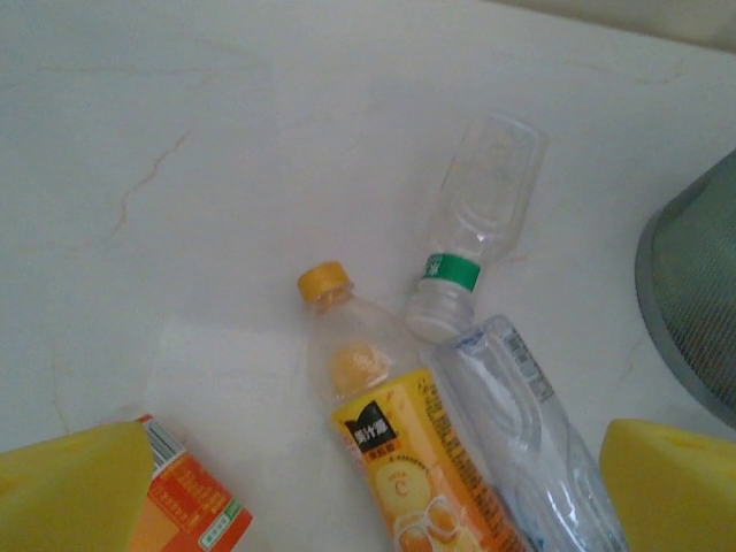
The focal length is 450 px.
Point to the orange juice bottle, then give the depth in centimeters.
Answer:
[403,460], 22.1 centimeters

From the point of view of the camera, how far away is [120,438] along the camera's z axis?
0.277ft

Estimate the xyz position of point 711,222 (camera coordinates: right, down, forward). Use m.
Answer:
(0.220, -0.034, 0.287)

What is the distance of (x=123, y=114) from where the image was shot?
33.7 cm

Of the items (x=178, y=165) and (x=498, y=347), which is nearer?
(x=498, y=347)

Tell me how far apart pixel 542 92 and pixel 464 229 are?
0.682 feet

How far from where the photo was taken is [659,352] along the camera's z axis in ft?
1.072

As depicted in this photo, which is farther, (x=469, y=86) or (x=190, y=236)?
(x=469, y=86)

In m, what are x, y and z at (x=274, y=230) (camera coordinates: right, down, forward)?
(-0.067, -0.032, 0.320)

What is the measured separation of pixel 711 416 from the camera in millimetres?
315

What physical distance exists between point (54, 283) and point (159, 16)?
0.797ft

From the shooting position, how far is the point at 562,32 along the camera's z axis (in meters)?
0.444

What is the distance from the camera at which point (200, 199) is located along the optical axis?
0.321 metres

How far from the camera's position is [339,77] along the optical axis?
38.1 cm

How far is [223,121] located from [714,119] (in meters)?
0.453

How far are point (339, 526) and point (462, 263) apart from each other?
0.169 meters

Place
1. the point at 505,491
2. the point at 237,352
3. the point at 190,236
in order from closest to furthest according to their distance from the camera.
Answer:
the point at 505,491
the point at 237,352
the point at 190,236

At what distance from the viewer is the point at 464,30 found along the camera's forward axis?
1.393 ft
